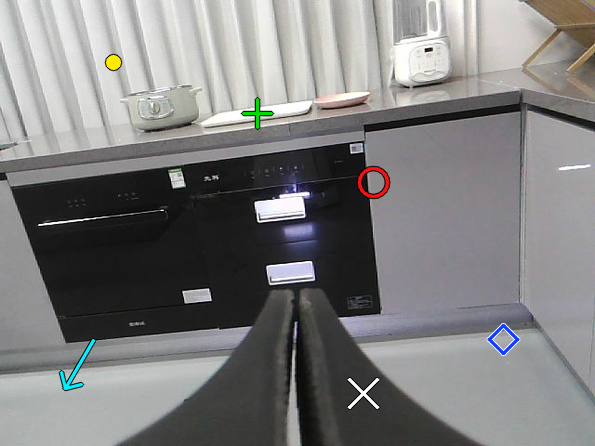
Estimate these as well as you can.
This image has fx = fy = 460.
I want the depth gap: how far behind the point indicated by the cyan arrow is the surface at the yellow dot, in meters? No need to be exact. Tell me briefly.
Something like 0.4 m.
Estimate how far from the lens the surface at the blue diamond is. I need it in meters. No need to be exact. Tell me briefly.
About 1.6 m from the camera.
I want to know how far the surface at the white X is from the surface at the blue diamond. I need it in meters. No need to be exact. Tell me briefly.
Around 1.7 m.
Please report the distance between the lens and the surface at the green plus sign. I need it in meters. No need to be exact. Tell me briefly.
About 1.7 m.
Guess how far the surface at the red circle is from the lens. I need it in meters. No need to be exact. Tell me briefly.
Roughly 1.5 m.
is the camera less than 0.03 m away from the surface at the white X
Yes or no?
No.
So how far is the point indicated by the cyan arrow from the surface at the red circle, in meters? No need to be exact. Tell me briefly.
Around 1.3 m, point to point.
